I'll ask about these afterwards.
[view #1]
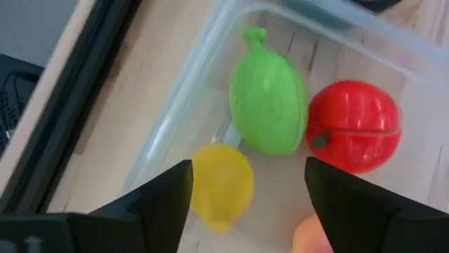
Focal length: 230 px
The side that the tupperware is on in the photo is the right.
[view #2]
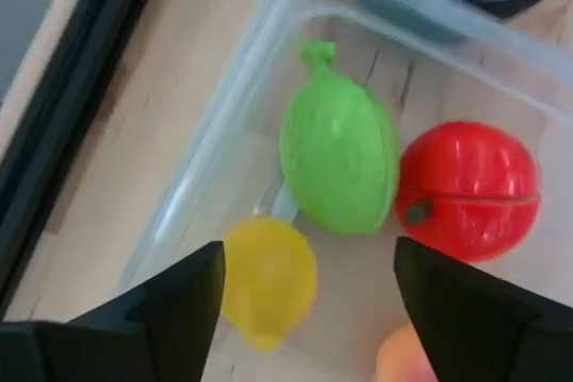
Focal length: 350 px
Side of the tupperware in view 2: right.
